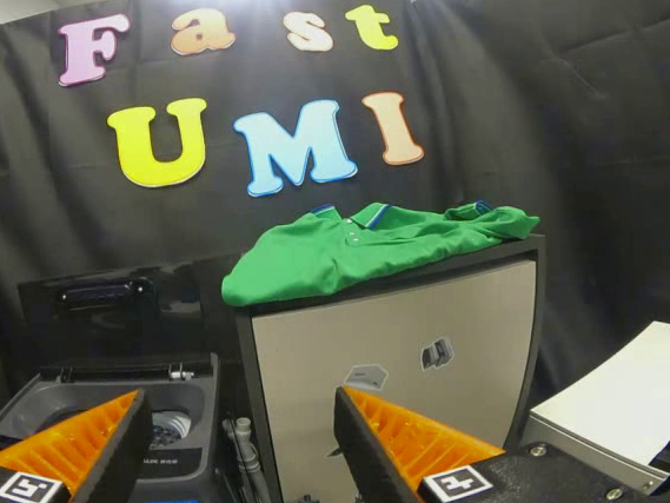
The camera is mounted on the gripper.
Query: Tell me which of the point at [130, 321] and the point at [112, 246] is more distant from the lens. Format: JSON
Result: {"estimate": "point at [112, 246]"}
Query: Camera-wise, the point at [113, 2] or the beige cabinet at [403, 372], which is closer? Format: JSON
Result: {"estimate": "beige cabinet at [403, 372]"}
Query: Which has the lower depth value, the point at [459, 236] or the point at [305, 150]? Format: JSON
Result: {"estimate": "point at [459, 236]"}
